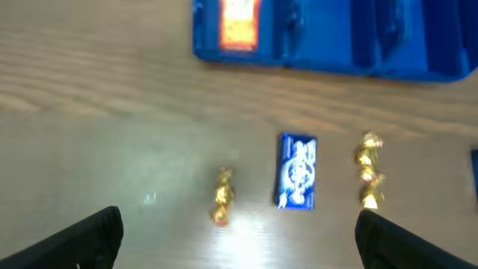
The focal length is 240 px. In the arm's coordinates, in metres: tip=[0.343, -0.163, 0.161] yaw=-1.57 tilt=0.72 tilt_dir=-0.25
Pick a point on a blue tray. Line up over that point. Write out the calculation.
Blue tray: pixel (397, 39)
Going straight down, the gripper lands at: (211, 203)
Error right in the image: about 0.166 m
Error up in the image: about 0.157 m
Image right, in the arm's axes = (cos(yaw), sin(yaw)) = (cos(-1.57), sin(-1.57)) = (0.001, -1.000)
Image up, in the arm's axes = (-sin(yaw), cos(yaw)) = (1.000, 0.001)
Move = error right * image right + error up * image up = 0.166 * (0.001, -1.000) + 0.157 * (1.000, 0.001) = (0.157, -0.166) m
Goal = tip + move = (0.343, -0.163) + (0.157, -0.166) = (0.500, -0.329) m
Distance to move = sqrt(0.157^2 + (-0.166)^2) = 0.228 m
Already lined up (within 0.02 m)? 0.228 >= 0.02, so no
